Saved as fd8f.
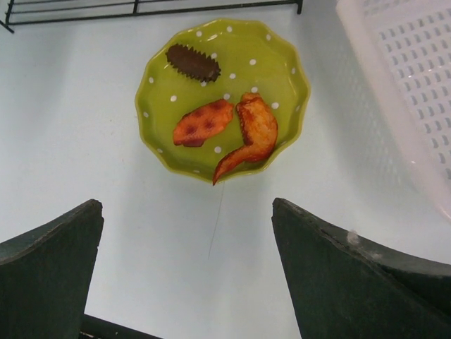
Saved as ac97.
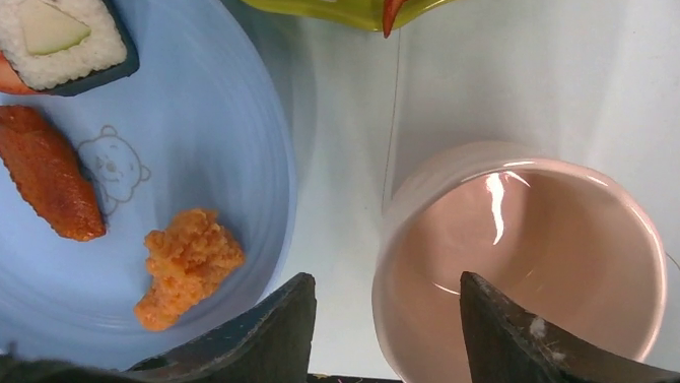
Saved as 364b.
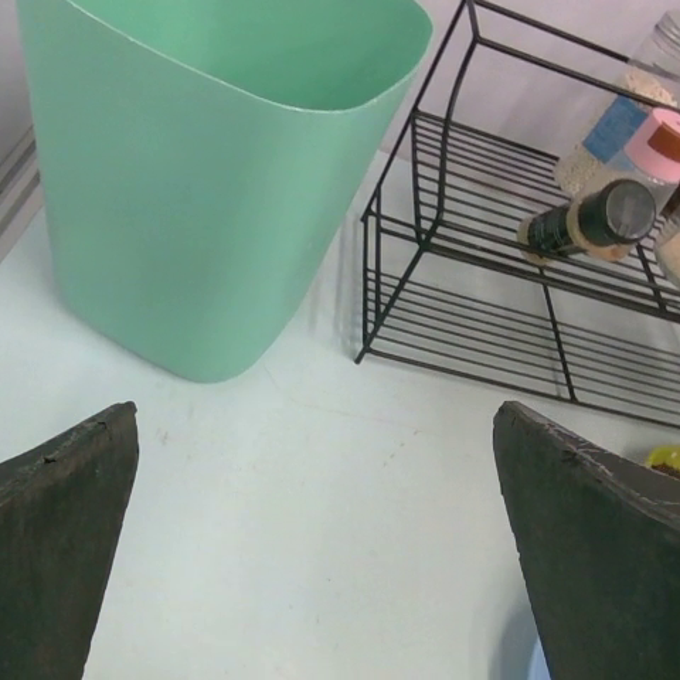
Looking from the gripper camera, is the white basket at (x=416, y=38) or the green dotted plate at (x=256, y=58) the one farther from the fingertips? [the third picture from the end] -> The white basket.
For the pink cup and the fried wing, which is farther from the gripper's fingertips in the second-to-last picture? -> The fried wing.
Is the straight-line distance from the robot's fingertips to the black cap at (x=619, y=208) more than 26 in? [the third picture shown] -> No.
